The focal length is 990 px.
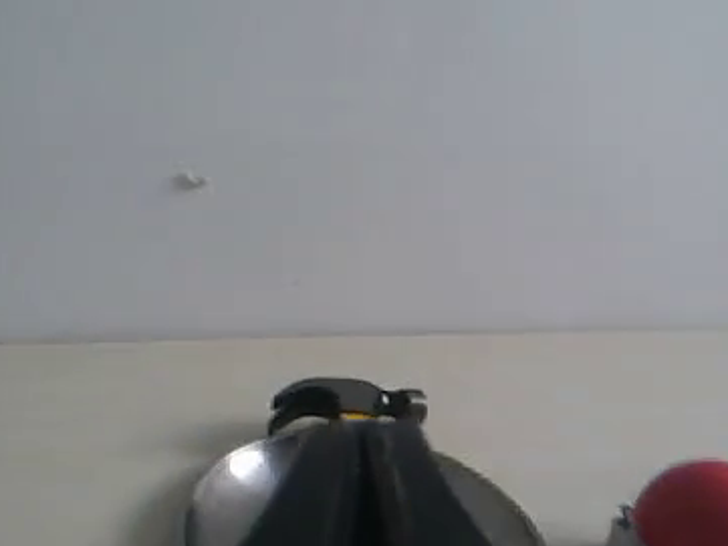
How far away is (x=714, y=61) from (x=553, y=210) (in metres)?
0.167

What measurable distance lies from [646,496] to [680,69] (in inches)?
13.79

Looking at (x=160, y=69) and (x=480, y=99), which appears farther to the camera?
(x=480, y=99)

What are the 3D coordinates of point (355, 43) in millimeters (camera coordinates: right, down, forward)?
(-5, -155, 664)

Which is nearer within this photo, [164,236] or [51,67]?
[51,67]

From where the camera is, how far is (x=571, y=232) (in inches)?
31.59

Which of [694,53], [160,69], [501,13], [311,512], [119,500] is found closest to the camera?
[311,512]

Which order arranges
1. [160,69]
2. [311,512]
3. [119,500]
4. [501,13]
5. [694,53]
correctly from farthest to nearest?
[694,53], [501,13], [160,69], [119,500], [311,512]

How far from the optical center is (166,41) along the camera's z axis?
62.3cm

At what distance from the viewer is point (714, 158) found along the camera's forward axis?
0.811 m

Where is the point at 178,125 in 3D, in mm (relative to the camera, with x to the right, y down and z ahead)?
(-123, -98, 653)

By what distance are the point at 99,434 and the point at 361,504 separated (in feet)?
1.823

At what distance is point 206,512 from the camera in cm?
54.7

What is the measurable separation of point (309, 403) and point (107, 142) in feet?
0.704

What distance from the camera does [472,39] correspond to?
68.9 centimetres

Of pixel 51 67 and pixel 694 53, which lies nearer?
pixel 51 67

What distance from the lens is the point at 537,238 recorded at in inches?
31.26

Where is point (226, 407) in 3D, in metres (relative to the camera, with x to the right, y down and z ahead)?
(-0.092, 0.090, 0.669)

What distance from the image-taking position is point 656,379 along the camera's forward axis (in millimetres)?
809

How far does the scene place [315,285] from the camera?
2.462 ft

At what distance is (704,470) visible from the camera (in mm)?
559

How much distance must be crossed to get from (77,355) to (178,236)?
0.111 meters

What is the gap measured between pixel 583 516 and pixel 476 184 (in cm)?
25.7
